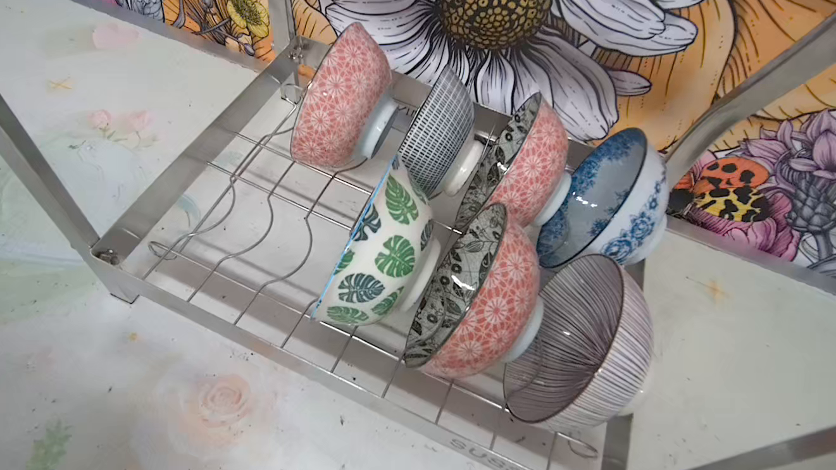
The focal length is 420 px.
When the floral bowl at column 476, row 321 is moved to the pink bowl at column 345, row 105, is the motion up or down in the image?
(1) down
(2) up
2
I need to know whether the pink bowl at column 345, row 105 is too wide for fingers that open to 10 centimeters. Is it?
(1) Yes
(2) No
2
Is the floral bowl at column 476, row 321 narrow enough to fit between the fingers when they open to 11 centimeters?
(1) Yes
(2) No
1
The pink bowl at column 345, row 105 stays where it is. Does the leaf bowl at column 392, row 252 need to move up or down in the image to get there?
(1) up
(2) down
1
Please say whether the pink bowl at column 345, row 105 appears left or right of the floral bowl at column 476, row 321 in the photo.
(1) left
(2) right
1
